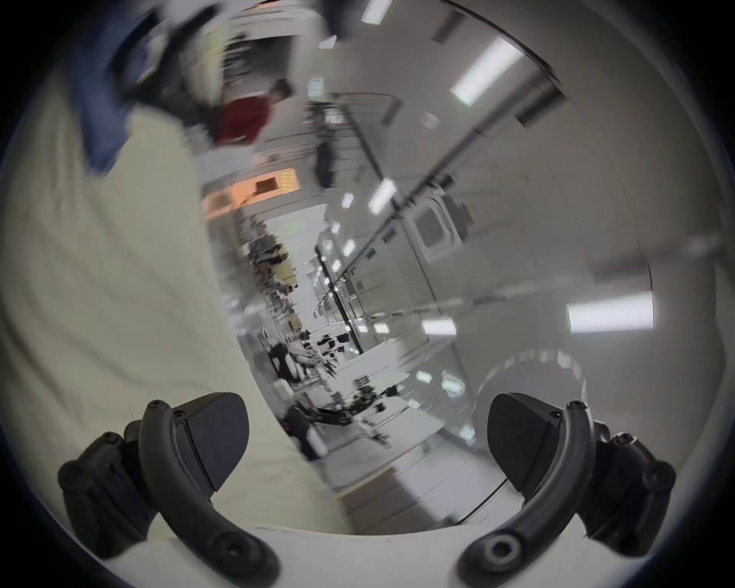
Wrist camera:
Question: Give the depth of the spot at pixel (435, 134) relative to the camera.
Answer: 14.9ft

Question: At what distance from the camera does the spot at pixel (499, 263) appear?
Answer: 15.2ft

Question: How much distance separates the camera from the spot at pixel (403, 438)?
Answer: 8.4ft

